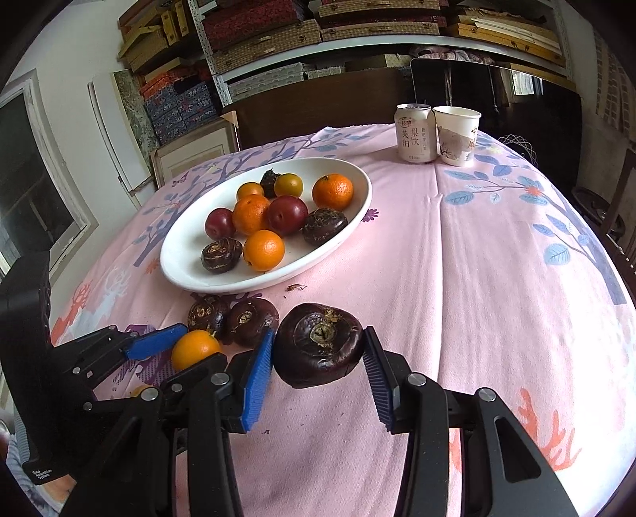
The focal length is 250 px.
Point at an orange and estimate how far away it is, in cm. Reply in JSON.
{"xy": [263, 250], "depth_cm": 20.0}
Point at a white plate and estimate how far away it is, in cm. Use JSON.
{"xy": [184, 243], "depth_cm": 27.7}
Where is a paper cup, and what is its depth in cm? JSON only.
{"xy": [458, 124], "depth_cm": 24.8}
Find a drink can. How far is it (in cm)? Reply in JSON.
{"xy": [416, 128], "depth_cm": 28.7}
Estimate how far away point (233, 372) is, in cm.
8.3
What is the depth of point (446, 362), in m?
0.132
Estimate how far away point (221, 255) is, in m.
0.221
